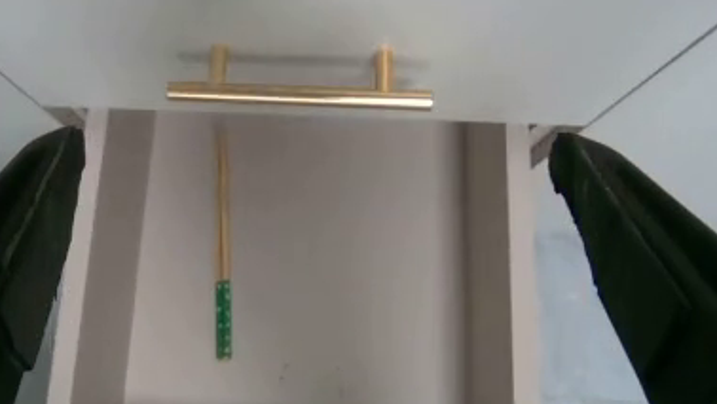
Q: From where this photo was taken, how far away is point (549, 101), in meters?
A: ~0.401 meters
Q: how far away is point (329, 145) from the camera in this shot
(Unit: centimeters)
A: ~57.0 centimeters
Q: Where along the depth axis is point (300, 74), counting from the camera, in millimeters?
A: ~362 millimeters
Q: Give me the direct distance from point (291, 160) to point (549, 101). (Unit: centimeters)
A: ~24.6 centimeters
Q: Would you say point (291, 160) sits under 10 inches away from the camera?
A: No
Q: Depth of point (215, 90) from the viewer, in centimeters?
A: ~33.4 centimeters
